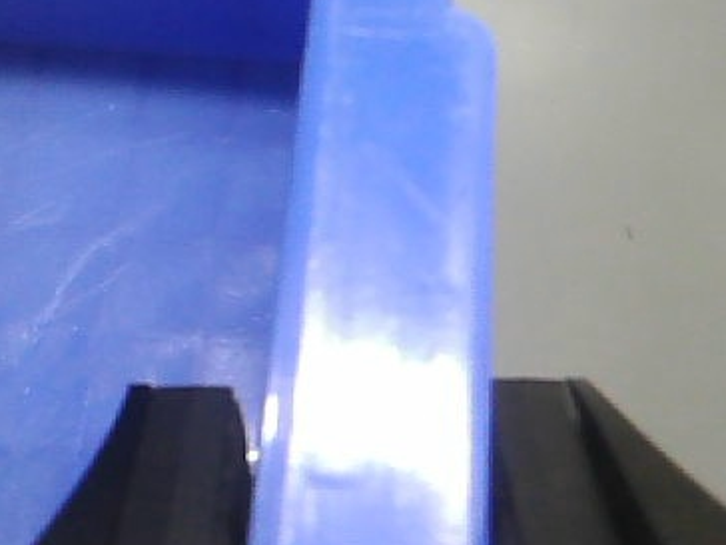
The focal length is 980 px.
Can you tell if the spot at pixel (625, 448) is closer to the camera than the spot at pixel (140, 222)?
Yes.
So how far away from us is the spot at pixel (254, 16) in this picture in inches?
10.8 in.
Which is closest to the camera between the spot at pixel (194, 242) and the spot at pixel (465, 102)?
The spot at pixel (465, 102).
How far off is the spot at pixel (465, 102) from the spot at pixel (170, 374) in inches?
7.2 in.
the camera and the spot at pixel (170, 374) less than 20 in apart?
Yes.
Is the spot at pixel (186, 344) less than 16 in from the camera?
Yes.
